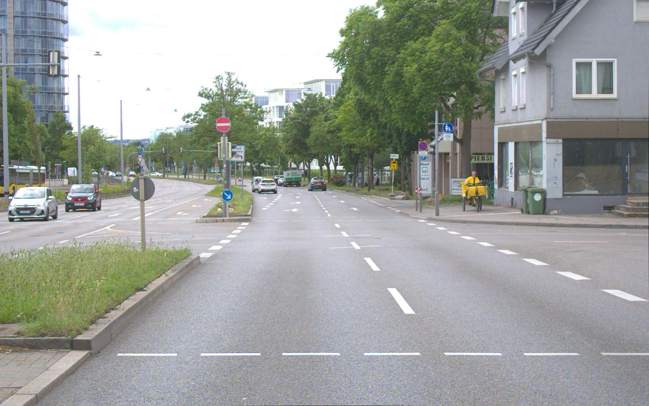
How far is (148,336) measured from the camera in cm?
1111

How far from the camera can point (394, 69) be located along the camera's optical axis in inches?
2413

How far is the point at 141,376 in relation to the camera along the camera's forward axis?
903 cm

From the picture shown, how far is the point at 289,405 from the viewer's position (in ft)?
25.8

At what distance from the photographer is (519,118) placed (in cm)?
5131

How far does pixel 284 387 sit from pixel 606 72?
37172mm

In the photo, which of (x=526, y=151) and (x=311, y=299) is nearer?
(x=311, y=299)

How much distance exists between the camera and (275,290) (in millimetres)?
15563

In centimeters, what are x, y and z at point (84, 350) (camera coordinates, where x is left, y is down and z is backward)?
(202, 127, -981)

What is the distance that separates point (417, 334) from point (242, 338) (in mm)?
1726

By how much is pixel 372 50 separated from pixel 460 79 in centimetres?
655

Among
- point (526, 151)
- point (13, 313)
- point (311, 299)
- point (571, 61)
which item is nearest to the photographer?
point (13, 313)

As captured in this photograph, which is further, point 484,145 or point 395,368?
point 484,145

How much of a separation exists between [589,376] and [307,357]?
2387 millimetres

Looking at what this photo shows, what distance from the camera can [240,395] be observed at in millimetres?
8369

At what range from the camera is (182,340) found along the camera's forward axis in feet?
36.2

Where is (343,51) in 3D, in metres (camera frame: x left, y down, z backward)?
(-1.16, -8.03, -63.47)

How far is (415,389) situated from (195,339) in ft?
10.3

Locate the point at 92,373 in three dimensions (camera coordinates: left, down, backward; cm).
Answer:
(181, 136, -913)

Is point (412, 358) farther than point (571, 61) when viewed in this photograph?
No

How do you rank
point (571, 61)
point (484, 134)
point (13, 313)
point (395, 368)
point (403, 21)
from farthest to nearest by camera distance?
point (484, 134), point (403, 21), point (571, 61), point (13, 313), point (395, 368)

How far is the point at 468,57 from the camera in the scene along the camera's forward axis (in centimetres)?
5775

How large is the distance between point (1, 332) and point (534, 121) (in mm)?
39597
